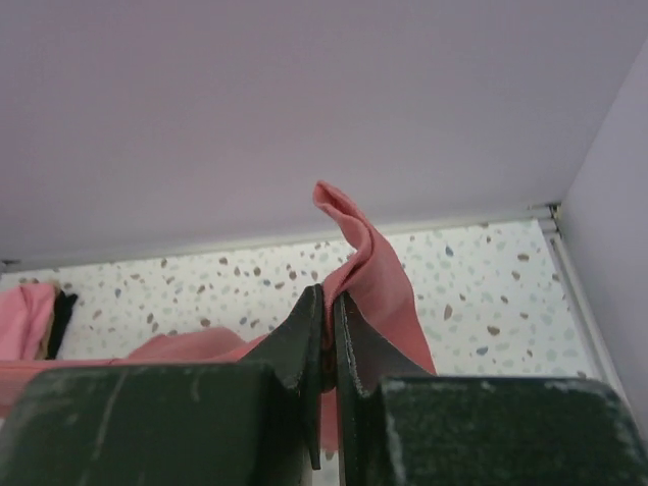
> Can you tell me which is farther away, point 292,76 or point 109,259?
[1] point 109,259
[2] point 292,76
1
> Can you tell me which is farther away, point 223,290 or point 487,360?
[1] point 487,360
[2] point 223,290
2
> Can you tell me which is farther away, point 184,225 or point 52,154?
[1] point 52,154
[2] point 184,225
2
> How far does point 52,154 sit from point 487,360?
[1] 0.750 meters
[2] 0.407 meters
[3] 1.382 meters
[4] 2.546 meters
1
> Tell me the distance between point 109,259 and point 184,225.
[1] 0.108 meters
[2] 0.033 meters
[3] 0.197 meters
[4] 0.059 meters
3
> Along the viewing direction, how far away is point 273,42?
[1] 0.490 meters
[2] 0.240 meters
1
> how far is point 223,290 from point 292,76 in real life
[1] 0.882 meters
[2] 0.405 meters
2
